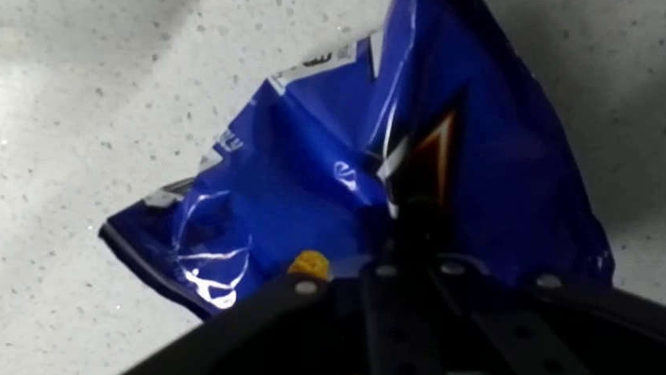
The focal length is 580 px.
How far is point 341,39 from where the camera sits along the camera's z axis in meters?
0.194

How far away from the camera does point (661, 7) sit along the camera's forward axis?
187 mm

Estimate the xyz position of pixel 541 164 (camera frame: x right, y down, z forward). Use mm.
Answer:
(51, -6, 150)

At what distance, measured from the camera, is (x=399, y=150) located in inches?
5.61

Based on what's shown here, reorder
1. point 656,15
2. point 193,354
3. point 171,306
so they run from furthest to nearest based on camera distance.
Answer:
1. point 171,306
2. point 656,15
3. point 193,354

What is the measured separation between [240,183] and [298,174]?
16 mm

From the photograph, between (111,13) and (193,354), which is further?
(111,13)

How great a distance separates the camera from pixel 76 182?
21.8 centimetres

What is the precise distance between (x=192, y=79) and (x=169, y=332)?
0.111 metres

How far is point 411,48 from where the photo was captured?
13.9cm

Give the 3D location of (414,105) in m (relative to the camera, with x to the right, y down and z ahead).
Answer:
(0.019, -0.020, 0.141)

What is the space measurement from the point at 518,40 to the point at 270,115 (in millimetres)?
86

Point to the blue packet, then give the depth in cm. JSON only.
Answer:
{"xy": [308, 169], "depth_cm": 15.5}

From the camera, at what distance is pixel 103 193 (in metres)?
0.220

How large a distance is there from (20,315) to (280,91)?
6.74 inches

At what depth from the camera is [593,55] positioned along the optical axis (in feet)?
0.631

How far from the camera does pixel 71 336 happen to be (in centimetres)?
24.8

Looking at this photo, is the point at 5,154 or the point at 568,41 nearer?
the point at 568,41
